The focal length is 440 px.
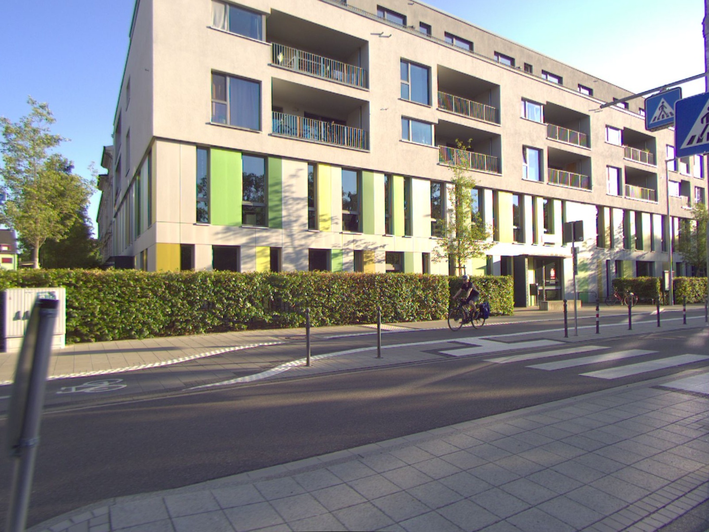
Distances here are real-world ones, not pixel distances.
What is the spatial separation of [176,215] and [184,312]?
5.28 m

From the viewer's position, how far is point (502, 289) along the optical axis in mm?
19791

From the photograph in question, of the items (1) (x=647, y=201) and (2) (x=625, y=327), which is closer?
(2) (x=625, y=327)

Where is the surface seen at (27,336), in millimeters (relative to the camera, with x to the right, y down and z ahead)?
(-7624, 1572, 9963)

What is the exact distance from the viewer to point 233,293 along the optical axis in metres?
13.0

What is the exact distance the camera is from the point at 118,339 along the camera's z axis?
11.1 m

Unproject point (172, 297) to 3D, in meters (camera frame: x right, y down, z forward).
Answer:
(-5.16, 0.85, 12.18)

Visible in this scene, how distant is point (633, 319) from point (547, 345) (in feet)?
28.5

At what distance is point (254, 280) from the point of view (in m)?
13.5

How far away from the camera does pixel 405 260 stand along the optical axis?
72.6 ft

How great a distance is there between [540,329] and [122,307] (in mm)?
12096

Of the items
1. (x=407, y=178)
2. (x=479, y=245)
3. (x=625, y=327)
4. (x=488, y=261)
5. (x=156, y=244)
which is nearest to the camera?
(x=625, y=327)

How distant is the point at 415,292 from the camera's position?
16988 millimetres

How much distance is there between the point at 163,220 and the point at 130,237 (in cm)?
906

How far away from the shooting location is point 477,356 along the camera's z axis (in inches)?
352

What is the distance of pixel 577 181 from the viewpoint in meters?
30.9

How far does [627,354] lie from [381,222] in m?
13.6

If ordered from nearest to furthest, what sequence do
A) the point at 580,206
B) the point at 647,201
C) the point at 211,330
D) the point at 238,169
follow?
the point at 211,330, the point at 238,169, the point at 580,206, the point at 647,201

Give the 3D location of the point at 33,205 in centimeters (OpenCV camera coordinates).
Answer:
(-879, -160, 1173)

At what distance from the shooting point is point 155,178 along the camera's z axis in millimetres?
15864

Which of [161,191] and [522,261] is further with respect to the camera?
[522,261]

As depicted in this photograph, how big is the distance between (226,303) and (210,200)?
18.3 ft

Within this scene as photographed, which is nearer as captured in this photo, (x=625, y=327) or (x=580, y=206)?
(x=625, y=327)
